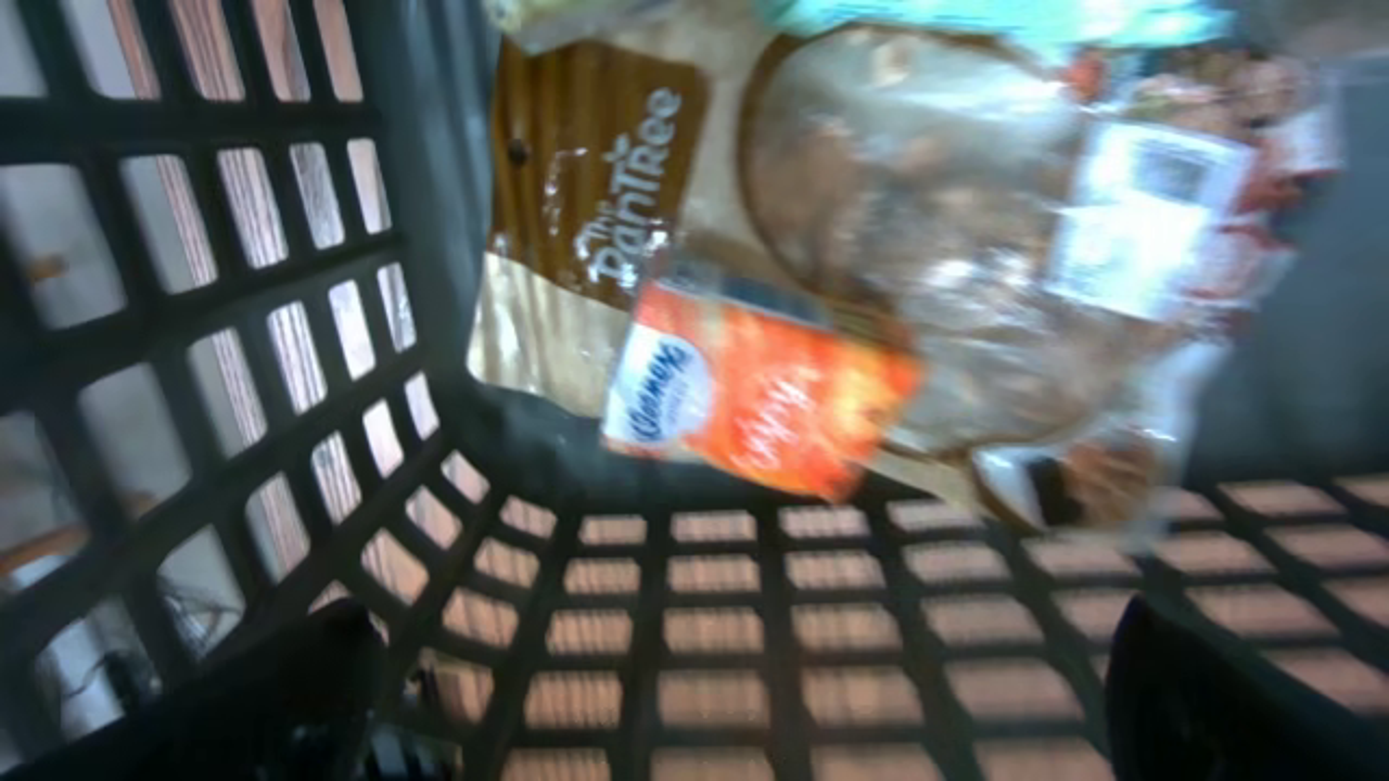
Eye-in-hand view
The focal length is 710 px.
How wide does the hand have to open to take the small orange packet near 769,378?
71mm
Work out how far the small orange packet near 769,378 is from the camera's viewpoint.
180mm
